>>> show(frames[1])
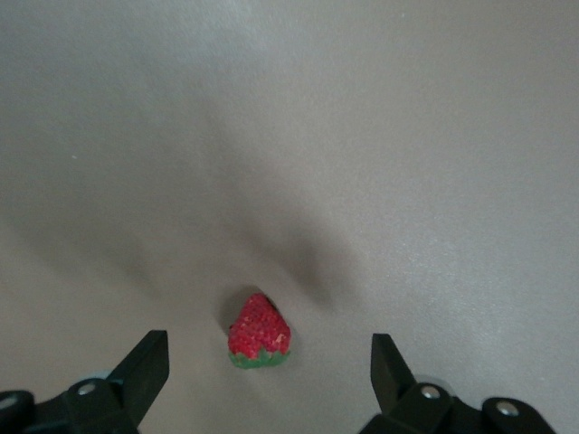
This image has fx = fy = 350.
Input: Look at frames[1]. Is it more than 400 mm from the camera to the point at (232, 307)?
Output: No
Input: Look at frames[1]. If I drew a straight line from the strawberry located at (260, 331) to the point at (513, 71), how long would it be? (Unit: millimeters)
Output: Approx. 178 mm
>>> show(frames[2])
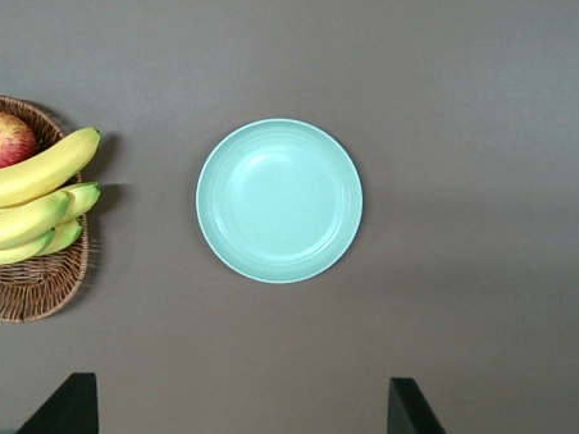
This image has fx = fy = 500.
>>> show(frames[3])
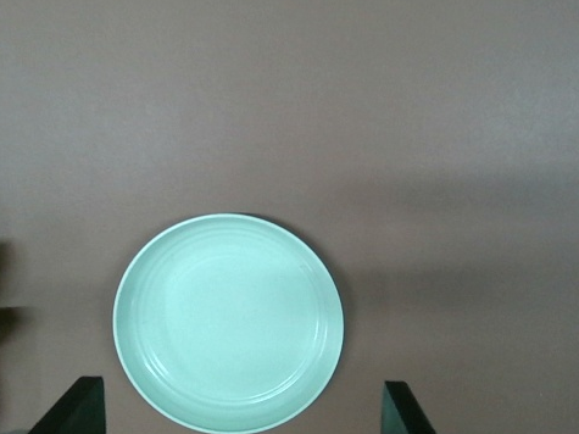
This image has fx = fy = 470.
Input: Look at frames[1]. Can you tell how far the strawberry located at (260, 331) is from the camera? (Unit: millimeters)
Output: Approx. 172 mm
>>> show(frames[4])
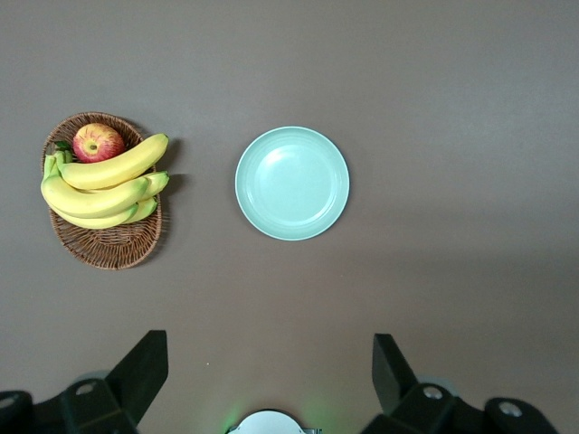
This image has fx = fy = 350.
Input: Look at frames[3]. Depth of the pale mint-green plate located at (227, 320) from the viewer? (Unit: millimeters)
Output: Approx. 424 mm
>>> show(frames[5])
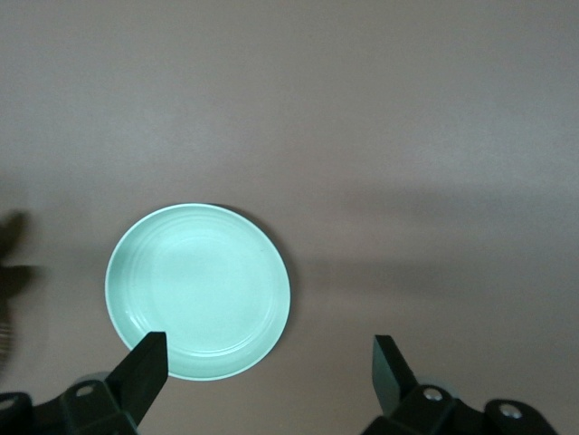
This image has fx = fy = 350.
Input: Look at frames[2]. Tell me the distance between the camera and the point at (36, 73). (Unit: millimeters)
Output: Approx. 595 mm
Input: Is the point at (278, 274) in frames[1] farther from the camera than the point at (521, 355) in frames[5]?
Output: No
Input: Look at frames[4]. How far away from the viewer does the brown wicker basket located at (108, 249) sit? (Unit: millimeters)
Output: Approx. 657 mm
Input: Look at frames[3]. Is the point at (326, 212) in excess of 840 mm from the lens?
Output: No
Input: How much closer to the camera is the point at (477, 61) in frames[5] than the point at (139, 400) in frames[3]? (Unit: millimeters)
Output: 74 mm
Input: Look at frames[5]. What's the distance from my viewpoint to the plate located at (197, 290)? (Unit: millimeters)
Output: Approx. 398 mm
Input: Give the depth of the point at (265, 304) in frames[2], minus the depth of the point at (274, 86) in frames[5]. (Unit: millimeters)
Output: 274 mm
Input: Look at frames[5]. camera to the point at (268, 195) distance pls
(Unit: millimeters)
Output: Approx. 384 mm
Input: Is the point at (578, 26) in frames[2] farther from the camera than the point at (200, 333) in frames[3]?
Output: Yes
